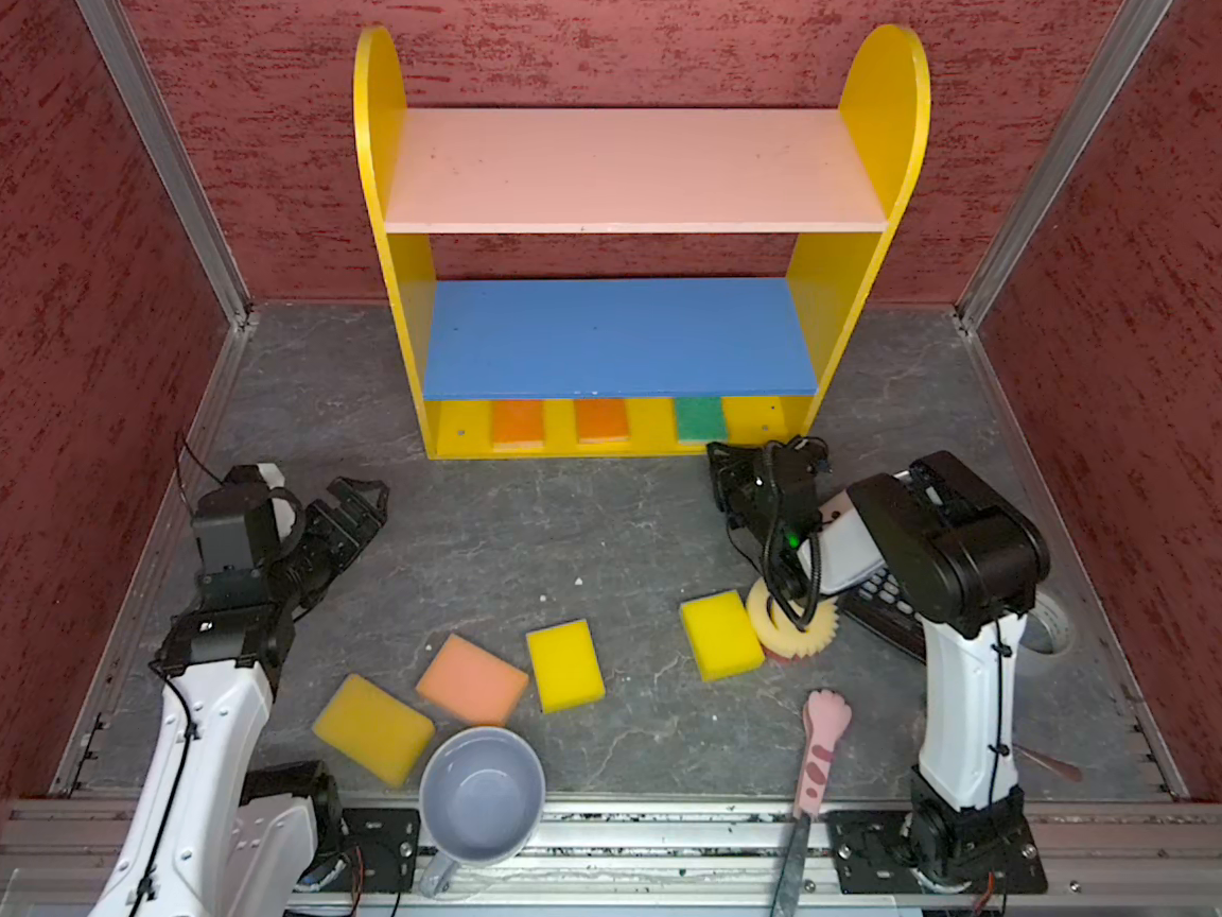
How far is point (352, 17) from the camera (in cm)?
90.9
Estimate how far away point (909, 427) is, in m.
1.099
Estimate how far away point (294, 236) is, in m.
1.174
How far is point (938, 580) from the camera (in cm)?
56.3
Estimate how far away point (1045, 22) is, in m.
0.922
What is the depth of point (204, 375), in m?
1.192
